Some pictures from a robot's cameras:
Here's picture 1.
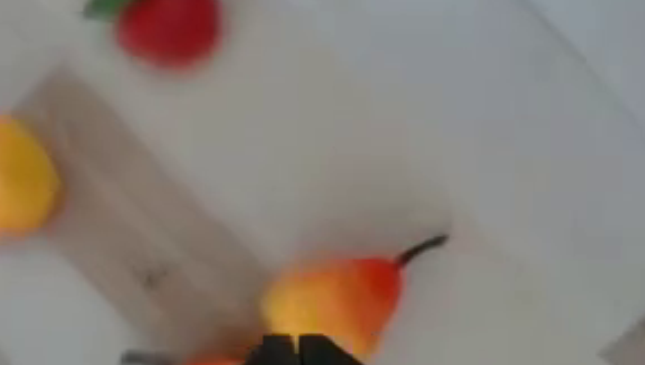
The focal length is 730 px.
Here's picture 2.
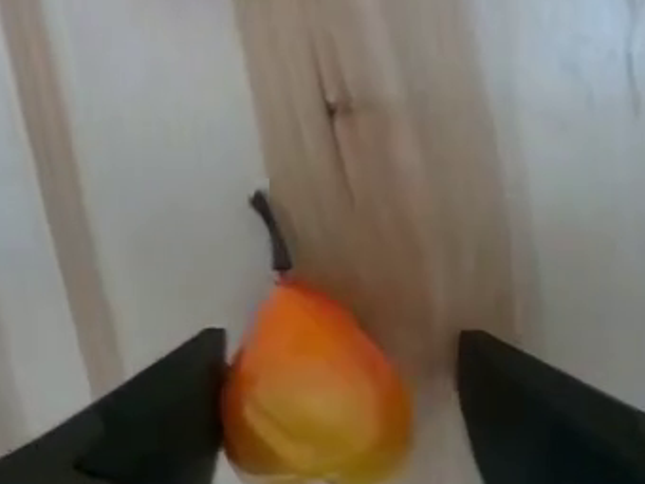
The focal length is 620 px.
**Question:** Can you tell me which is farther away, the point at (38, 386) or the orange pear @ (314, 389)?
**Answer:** point at (38, 386)

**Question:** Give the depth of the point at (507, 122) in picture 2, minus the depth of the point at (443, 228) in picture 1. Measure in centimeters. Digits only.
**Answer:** -9.1

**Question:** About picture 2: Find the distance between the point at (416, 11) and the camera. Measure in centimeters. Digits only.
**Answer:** 10.2

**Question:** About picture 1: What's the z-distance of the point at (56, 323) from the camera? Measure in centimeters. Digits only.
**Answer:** 19.7

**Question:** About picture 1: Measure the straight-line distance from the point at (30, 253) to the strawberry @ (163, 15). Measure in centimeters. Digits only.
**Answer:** 7.6

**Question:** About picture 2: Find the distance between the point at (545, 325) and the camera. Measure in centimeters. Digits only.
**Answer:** 10.9

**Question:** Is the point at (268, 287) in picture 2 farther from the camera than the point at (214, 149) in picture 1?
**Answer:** no

